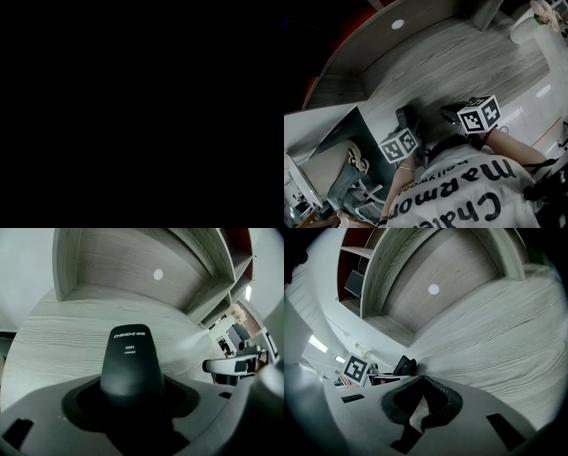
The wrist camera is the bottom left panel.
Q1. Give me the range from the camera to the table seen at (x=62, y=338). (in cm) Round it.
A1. 9 centimeters

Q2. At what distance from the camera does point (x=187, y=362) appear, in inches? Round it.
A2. 8 inches

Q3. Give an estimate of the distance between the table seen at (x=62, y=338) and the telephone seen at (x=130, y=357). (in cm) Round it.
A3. 12 centimeters

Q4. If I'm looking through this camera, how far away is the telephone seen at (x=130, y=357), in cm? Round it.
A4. 9 centimeters

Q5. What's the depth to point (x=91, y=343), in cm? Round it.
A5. 12 centimeters

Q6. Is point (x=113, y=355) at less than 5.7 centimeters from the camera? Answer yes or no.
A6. no

